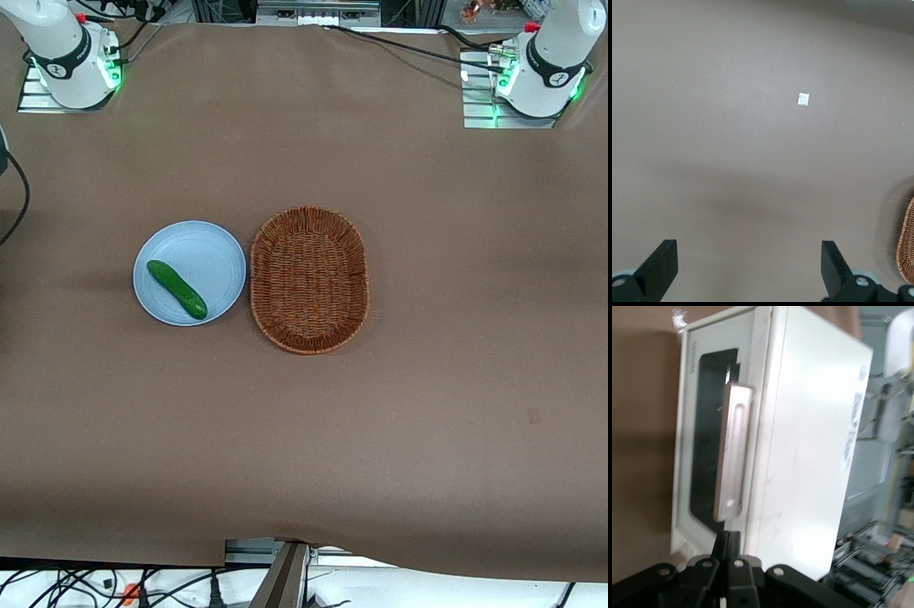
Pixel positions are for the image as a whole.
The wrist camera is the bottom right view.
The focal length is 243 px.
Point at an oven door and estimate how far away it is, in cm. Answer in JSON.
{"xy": [704, 432], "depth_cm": 31.4}
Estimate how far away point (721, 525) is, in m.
0.289
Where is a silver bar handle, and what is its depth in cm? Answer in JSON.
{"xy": [732, 451], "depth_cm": 23.1}
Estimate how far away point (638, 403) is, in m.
0.344
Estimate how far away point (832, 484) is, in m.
0.342
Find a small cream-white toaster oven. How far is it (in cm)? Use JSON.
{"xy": [808, 444], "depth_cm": 28.1}
